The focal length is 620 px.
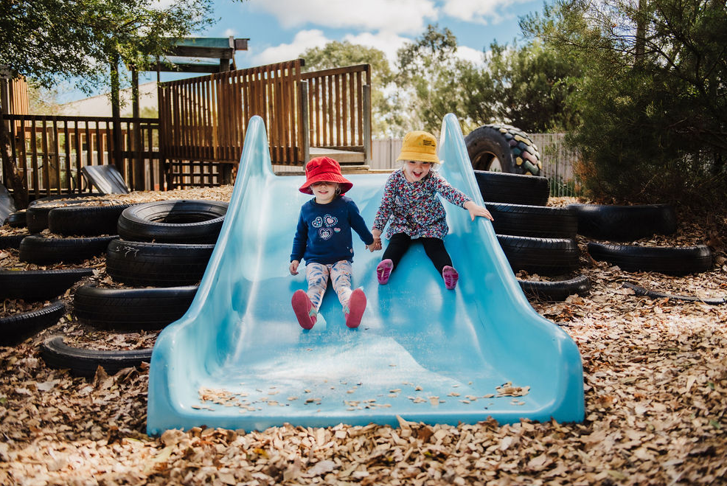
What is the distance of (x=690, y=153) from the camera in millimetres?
6983

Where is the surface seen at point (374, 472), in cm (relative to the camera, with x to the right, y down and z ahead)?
(4, 94, 254)

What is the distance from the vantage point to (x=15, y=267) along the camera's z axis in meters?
5.64

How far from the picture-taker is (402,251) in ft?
14.8

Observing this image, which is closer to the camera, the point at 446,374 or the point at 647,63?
the point at 446,374

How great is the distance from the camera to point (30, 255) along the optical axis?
18.0ft

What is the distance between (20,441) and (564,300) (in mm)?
3666

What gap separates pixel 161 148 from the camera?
45.3ft

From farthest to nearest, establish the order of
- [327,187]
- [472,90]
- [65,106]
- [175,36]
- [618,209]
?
[65,106], [472,90], [175,36], [618,209], [327,187]

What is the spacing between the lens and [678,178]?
687 cm

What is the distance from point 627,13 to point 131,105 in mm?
12259

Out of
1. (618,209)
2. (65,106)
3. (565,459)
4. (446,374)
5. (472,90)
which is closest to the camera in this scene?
(565,459)

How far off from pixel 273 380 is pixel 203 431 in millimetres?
521

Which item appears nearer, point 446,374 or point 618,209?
point 446,374

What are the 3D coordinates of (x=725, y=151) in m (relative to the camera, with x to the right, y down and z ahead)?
(3.99, -1.01, 6.79)

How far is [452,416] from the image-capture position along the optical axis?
284 cm

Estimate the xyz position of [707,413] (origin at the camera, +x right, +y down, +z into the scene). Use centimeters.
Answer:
(157, 78, 282)

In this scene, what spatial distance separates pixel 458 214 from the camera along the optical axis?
16.3 ft

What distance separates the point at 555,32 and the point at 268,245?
15.4ft

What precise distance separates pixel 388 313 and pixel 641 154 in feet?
14.7

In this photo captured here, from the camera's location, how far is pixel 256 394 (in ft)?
10.2

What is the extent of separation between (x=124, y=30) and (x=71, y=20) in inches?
46.6

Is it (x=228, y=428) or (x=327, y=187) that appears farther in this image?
(x=327, y=187)
